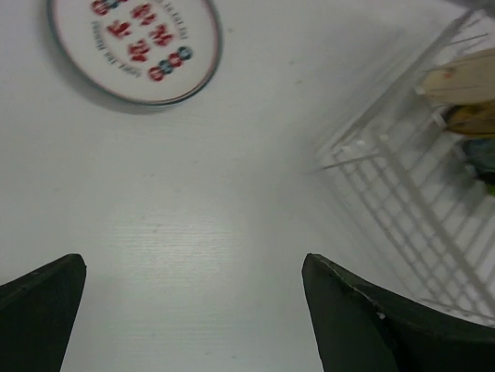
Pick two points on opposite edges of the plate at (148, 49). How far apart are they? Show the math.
True size: about 16.5 cm
Opposite edges: (62, 50), (221, 50)
Size in pixels = 221 - 62 = 159 px
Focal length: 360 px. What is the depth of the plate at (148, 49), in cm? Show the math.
Depth = focal length * true size / size in pixels = 360 * 16.5 / 159 = 37.4 cm
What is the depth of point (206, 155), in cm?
39.1
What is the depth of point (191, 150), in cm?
38.5
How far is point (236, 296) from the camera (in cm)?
38.5
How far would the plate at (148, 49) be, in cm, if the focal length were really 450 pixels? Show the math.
Depth = focal length * true size / size in pixels = 450 * 16.5 / 159 = 46.7 cm
